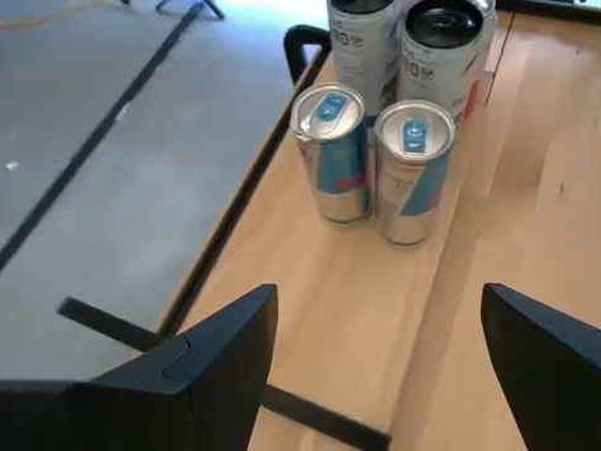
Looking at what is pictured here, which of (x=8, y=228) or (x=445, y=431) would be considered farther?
(x=8, y=228)

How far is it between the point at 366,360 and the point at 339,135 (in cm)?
17.8

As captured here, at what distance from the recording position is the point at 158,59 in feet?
6.550

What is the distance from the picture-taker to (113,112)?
184.5cm

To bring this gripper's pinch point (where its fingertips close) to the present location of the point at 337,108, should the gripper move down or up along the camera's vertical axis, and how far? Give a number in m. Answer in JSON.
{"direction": "up", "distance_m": 0.103}

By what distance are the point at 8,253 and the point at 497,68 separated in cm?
172.6

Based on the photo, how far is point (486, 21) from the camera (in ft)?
0.890

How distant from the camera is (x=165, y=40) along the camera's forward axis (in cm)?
206.1

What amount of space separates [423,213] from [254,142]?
54.45 inches

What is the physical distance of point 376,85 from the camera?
0.354 meters

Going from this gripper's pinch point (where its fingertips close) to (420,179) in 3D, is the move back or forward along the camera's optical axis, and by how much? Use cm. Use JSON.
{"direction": "forward", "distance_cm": 16.3}

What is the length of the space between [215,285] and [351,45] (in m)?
0.238

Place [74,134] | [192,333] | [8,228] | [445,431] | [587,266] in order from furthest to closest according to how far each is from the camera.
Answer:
[74,134] → [8,228] → [587,266] → [445,431] → [192,333]

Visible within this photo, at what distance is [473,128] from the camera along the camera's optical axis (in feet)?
1.376

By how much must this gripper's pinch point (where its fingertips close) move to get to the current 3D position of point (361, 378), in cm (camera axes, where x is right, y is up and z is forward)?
(2.8, -10.1, 20.9)

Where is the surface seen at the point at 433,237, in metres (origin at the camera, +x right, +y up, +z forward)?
(0.123, -0.011, 0.365)

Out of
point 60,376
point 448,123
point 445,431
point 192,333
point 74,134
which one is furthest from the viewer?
point 74,134

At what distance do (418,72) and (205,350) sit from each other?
0.276 meters

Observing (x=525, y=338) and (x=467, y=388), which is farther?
(x=467, y=388)

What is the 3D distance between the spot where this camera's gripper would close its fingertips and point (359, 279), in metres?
0.252

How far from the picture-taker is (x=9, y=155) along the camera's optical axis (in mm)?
1821

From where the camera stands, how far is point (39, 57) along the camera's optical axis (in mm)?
2150

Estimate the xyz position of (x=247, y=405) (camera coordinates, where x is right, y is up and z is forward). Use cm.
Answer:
(-1.1, -3.7, 8.4)

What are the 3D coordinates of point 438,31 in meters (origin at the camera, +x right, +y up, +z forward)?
(0.097, 0.135, 0.275)

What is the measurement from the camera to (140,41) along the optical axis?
2.091m

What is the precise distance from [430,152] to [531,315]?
19.3cm

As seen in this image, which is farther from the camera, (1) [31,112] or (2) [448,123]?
(1) [31,112]
